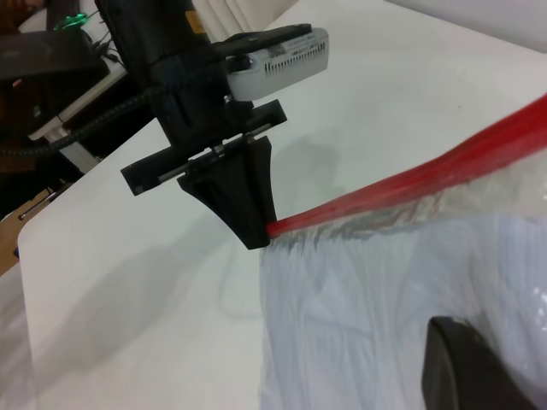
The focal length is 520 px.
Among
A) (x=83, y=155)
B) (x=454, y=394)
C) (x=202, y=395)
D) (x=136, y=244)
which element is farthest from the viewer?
(x=83, y=155)

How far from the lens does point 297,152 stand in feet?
1.870

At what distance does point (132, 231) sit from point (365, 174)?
298 millimetres

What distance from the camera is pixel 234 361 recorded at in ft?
1.456

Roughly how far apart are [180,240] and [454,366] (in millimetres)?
496

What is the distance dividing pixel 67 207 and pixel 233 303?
38.1 centimetres

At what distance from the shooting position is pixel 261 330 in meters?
0.447

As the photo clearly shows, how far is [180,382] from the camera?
1.503 feet

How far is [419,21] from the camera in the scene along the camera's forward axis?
0.598 m

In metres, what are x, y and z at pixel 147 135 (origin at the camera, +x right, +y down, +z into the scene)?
(-0.177, -0.108, 0.759)

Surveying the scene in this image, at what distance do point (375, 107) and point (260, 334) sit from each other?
10.49 inches

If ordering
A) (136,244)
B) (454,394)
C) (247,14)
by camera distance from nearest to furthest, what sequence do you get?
(454,394)
(136,244)
(247,14)

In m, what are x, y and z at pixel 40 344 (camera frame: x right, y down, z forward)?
(-0.257, 0.152, 0.590)

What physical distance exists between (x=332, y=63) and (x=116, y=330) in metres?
0.394

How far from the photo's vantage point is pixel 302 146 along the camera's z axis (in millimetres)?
572

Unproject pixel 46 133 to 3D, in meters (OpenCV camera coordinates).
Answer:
(-0.469, -0.160, 1.107)

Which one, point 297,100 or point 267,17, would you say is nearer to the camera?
point 297,100

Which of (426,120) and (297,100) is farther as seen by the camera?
(297,100)

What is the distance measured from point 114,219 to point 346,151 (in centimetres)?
31.9

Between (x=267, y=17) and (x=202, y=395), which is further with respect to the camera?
(x=267, y=17)

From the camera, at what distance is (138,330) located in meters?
0.523

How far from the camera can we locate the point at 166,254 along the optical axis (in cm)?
57.3

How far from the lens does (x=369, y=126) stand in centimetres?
53.4
